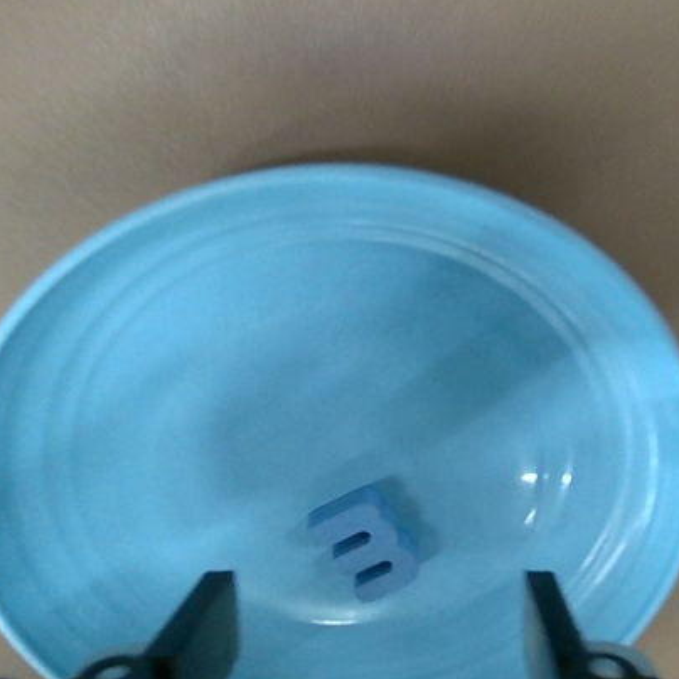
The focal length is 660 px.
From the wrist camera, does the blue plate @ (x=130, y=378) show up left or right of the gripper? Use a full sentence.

Relative to my fingers, the blue plate is on my left.

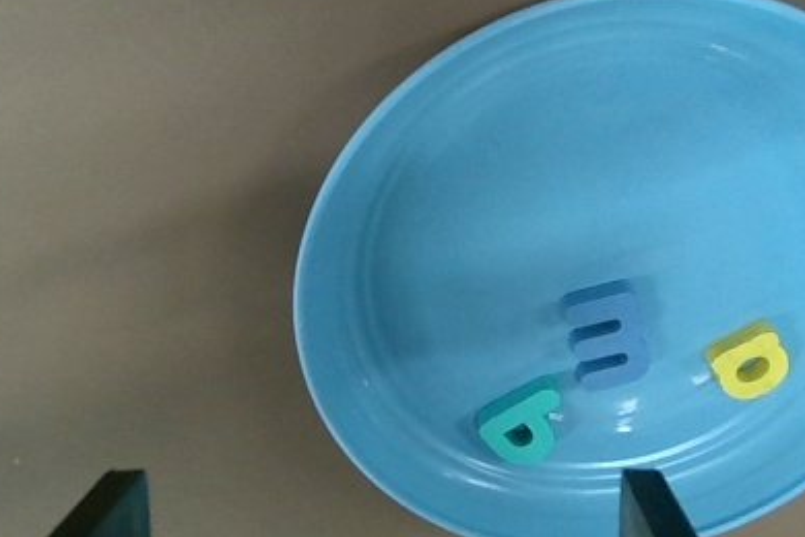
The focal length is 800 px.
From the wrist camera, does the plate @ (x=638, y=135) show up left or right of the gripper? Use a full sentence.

Relative to my fingers, the plate is on my right.

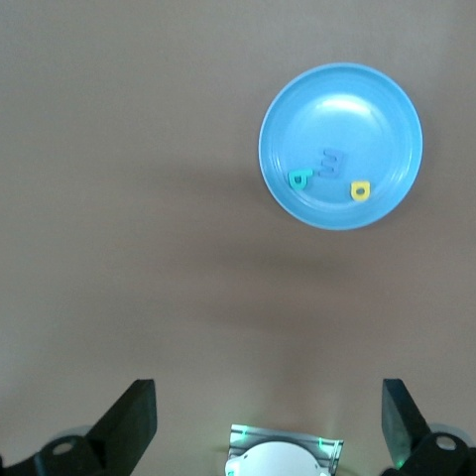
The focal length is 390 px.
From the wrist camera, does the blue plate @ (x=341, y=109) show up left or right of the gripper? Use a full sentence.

Relative to my fingers, the blue plate is on my right.

